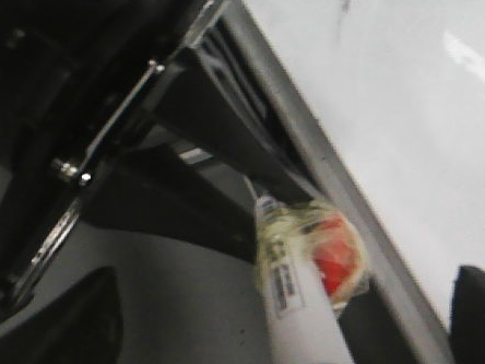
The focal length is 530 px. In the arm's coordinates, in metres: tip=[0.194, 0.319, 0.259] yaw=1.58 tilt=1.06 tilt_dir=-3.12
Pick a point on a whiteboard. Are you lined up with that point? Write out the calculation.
Whiteboard: at (456, 45)
Going straight down, the gripper lands at: (296, 305)
Error right in the picture ~ 0.080 m
Error up in the picture ~ 0.155 m
Picture right, in the arm's axes = (cos(yaw), sin(yaw)) = (cos(1.58), sin(1.58)) = (-0.009, 1.000)
Picture up, in the arm's axes = (-sin(yaw), cos(yaw)) = (-1.000, -0.009)
Move = error right * picture right + error up * picture up = 0.080 * (-0.009, 1.000) + 0.155 * (-1.000, -0.009) = (-0.156, 0.079) m
New position = tip + move = (0.194, 0.319) + (-0.156, 0.079) = (0.038, 0.398) m
Length of the move = sqrt((-0.156)**2 + 0.079**2) = 0.175 m
Lined up (within 0.02 m)? 0.175 >= 0.02, so no
